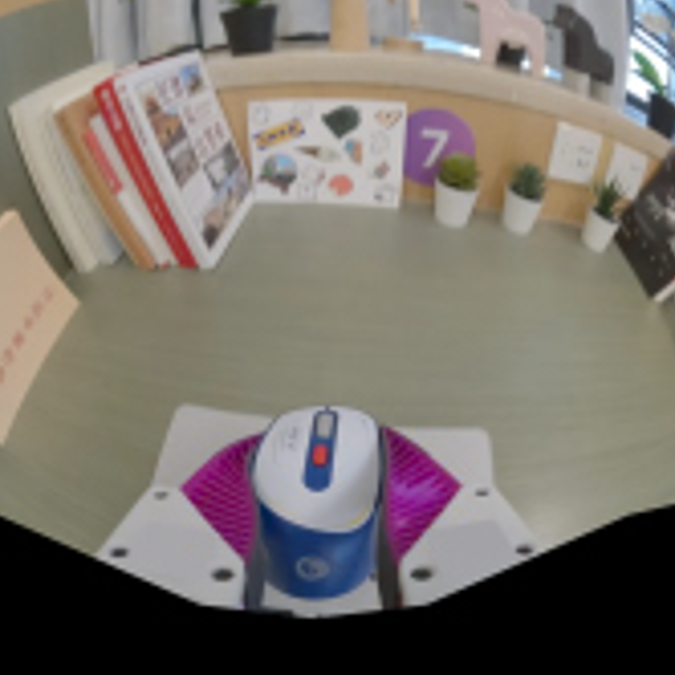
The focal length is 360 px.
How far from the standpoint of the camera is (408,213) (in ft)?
1.517

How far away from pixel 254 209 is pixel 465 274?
29.9 cm

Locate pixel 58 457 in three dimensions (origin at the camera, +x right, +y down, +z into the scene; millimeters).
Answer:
(-250, 121, 235)

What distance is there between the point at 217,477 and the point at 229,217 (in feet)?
1.246

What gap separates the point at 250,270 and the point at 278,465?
304 millimetres

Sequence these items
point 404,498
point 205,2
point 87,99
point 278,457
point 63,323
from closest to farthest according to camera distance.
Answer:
point 404,498 → point 278,457 → point 87,99 → point 63,323 → point 205,2

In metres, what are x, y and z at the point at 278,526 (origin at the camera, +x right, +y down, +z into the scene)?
(-0.019, 0.065, 0.108)

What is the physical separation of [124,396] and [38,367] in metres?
0.137

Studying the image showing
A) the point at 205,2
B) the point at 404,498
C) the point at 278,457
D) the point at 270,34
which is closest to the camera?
the point at 404,498

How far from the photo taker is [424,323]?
1.122 ft

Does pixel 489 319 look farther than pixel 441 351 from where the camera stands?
Yes

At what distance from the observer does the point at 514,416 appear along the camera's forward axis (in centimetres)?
27.6

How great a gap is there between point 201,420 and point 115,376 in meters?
0.109

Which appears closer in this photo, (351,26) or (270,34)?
(351,26)

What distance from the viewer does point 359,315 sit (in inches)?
13.73

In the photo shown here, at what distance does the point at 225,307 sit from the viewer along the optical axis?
0.354 metres

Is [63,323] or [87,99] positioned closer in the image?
[87,99]

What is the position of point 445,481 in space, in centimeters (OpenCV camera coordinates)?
(3.6, 4.8, 10.7)

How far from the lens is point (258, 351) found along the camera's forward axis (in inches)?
12.60

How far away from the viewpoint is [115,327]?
334 mm

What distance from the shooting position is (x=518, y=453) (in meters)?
0.255

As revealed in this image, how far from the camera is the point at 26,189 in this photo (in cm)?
27.2

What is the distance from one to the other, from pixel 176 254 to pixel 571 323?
1.517ft
